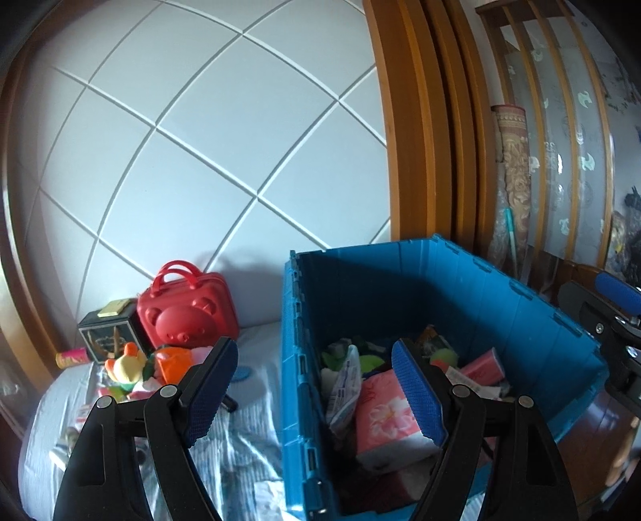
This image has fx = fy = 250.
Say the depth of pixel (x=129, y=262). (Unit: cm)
66.5 cm
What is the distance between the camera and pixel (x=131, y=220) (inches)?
24.5 in
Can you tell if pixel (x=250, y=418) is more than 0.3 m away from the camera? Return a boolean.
True
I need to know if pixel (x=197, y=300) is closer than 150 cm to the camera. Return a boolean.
True
